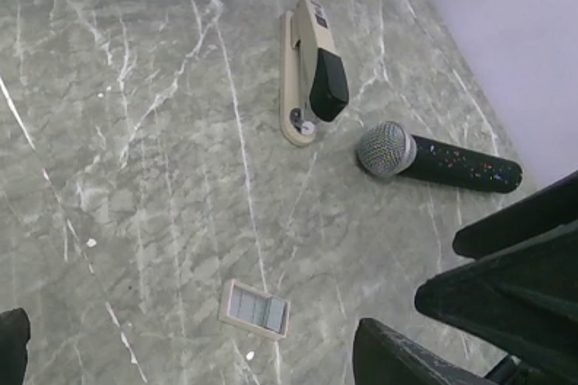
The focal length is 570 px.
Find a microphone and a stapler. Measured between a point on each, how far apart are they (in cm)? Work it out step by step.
Microphone: at (390, 152), depth ≈ 52.7 cm
Stapler: at (316, 91), depth ≈ 49.8 cm
Offset across the image ≈ 8.8 cm
Depth offset = 52.7 − 49.8 = 2.9 cm
Distance = √(offset across the image² + depth offset²) = √(8.8² + 2.9²) = 9.3 cm
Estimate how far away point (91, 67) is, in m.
0.44
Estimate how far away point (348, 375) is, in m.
0.47
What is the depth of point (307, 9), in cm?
54.3
